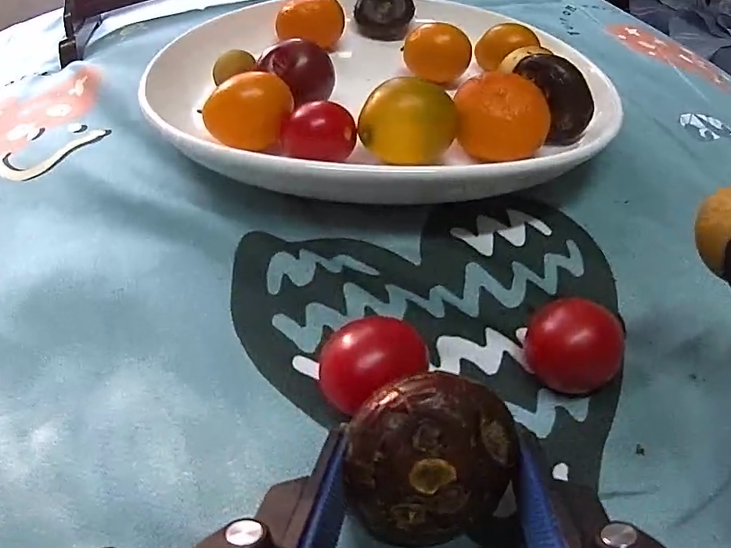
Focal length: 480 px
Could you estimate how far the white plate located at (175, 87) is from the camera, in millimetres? Roughly 205 millimetres from the viewpoint.
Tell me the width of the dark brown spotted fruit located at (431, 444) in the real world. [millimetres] It measures about 41 millimetres.
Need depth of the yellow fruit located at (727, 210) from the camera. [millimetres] 100 millimetres, roughly.
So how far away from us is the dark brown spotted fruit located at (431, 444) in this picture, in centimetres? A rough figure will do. About 10 centimetres from the camera.
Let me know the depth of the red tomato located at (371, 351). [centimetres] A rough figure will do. It's 12 centimetres away.
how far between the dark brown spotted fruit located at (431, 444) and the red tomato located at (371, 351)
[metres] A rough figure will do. About 0.03 metres.
